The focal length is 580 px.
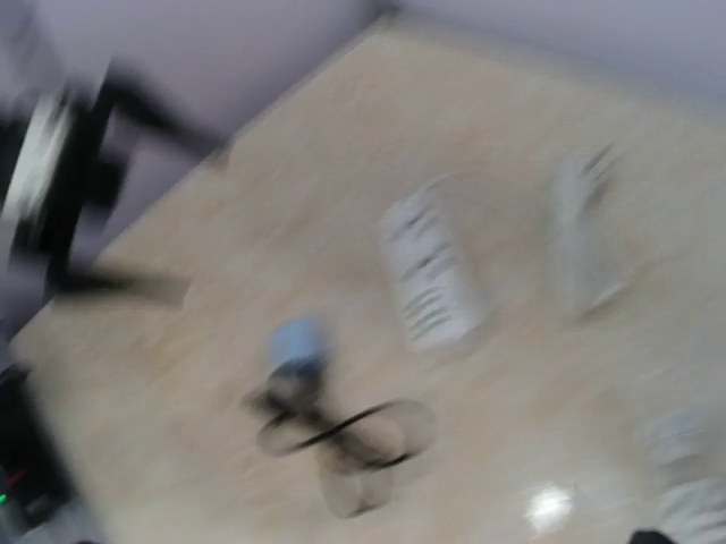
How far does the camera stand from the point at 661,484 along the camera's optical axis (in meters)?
0.346

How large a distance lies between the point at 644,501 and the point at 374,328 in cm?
25.5

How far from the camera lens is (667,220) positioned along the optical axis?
0.464 m

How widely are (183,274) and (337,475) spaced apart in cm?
30.3

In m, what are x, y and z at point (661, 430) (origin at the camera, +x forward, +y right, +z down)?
(0.367, 0.212, 0.110)

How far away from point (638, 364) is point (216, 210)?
48.3 cm

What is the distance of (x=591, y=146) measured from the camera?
1.774 ft

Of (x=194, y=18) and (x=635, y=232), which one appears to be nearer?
(x=635, y=232)

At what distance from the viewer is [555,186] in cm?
52.4

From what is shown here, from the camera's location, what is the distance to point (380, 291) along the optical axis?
0.520m

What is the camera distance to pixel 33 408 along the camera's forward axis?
57.2cm

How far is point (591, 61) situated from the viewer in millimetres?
622

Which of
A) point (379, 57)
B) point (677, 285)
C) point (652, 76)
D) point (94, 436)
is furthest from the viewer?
point (379, 57)

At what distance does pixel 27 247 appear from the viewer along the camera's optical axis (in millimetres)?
271

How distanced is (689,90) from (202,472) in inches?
23.98

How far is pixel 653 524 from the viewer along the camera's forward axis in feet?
1.095

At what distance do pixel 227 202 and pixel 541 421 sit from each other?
0.437 meters

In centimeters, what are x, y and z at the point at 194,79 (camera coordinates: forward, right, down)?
(73.1, -21.6, -25.5)

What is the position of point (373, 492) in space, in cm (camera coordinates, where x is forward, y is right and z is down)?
(41.2, 1.2, 16.3)

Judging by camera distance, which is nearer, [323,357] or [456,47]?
[323,357]

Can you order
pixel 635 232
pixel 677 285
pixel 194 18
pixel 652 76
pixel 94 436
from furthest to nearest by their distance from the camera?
1. pixel 194 18
2. pixel 652 76
3. pixel 94 436
4. pixel 635 232
5. pixel 677 285

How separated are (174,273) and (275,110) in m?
0.271

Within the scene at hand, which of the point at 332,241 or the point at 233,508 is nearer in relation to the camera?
the point at 233,508
